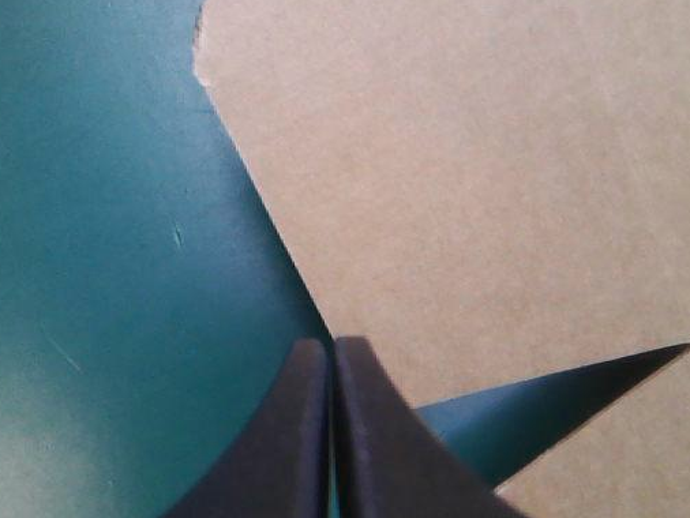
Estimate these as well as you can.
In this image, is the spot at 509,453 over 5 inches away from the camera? Yes.
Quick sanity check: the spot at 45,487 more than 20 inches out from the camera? No.
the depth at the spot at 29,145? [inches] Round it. 9
